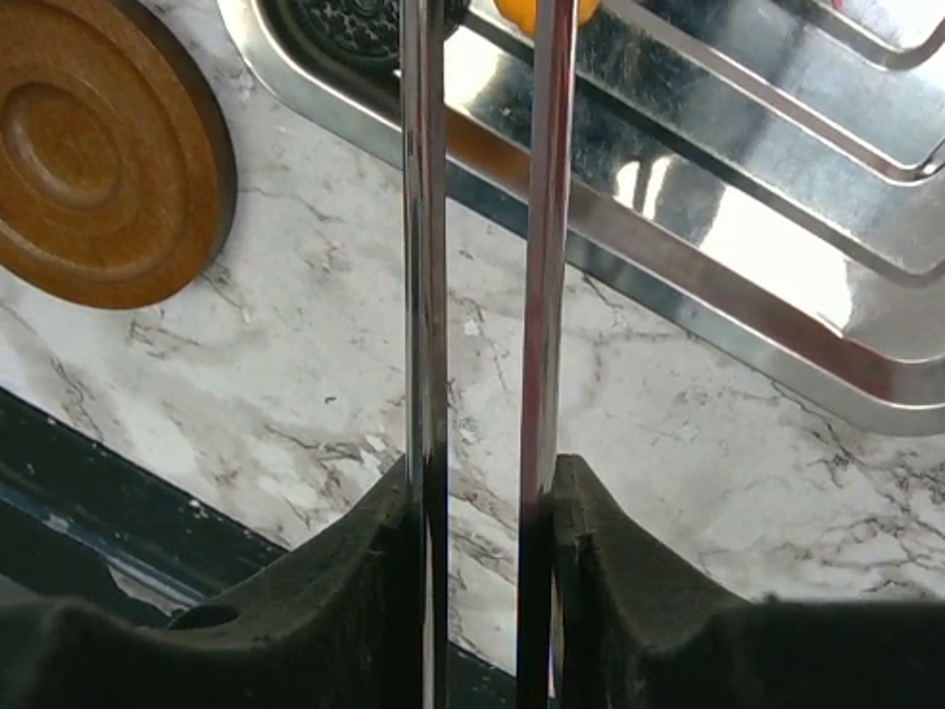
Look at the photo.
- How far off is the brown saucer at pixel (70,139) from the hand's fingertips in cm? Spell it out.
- nineteen centimetres
